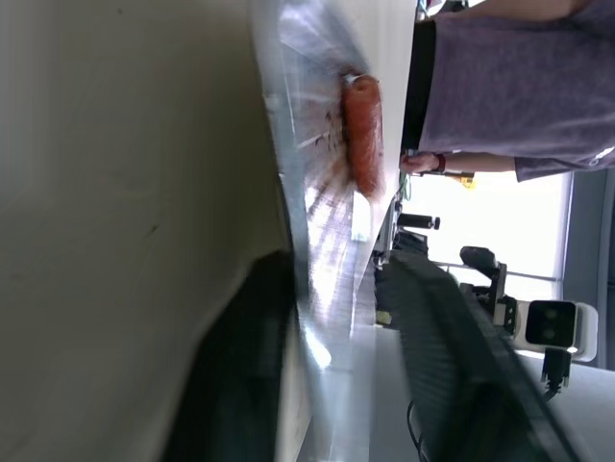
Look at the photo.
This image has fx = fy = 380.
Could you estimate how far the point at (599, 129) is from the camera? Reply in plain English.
Somewhere near 90.6 cm.
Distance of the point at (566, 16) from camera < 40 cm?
no
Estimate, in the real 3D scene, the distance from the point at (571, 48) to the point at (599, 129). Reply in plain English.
I get 20.5 cm.
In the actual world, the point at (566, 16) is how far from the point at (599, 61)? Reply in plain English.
The distance is about 12.8 cm.
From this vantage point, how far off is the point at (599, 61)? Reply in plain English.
85.9 cm from the camera.
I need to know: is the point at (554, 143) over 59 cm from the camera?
yes
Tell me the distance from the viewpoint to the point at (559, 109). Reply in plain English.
Roughly 88.8 cm.
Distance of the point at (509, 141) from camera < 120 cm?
yes
